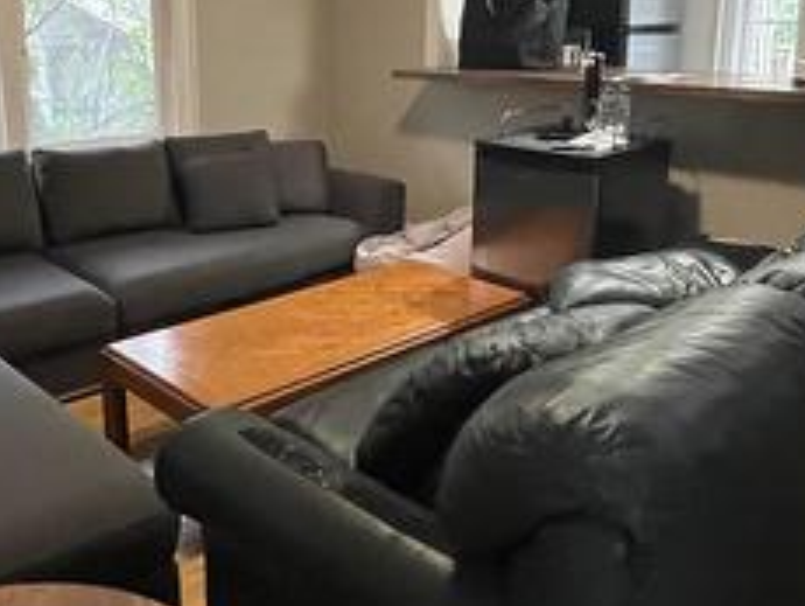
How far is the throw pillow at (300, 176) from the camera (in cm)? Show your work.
Endpoints: (300, 139), (300, 213)
True span ~ 35.8 cm
Span in the image = 213 - 139 = 74 px
Focal length ~ 850 px
Depth = focal length * true span / span in the image = 850 * 35.8 / 74 = 411.2 cm
